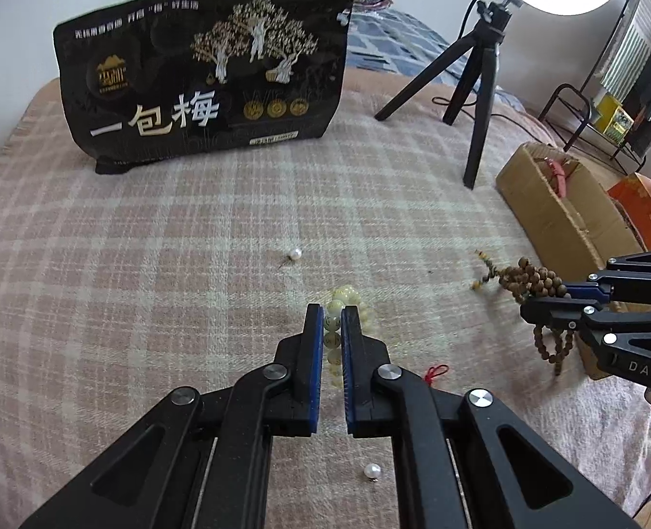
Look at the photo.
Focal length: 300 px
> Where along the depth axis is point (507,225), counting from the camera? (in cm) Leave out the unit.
26.3
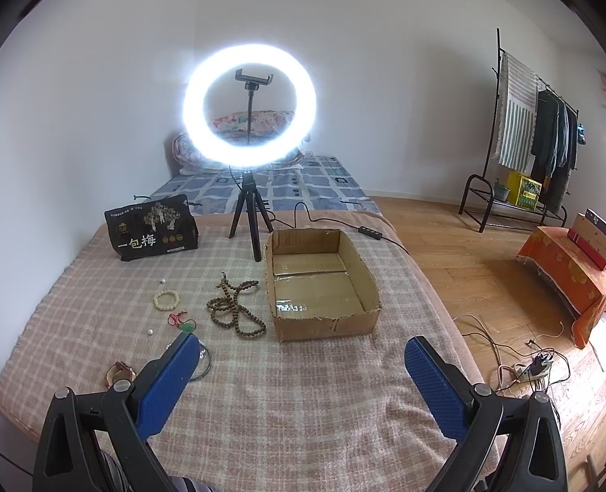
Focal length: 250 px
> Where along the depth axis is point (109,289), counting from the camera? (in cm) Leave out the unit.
43.6
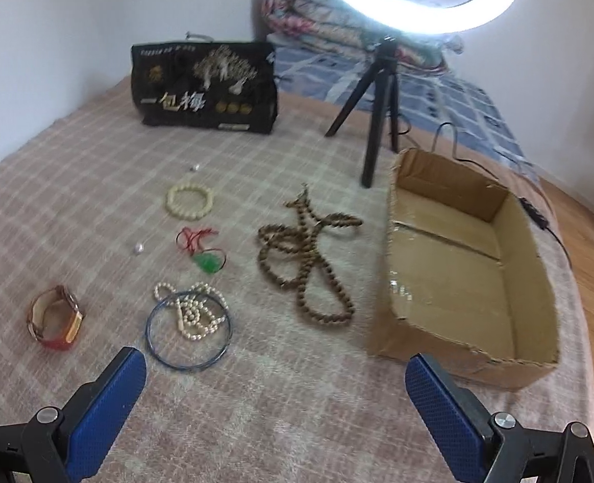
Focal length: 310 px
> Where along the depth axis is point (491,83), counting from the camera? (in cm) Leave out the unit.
124.9
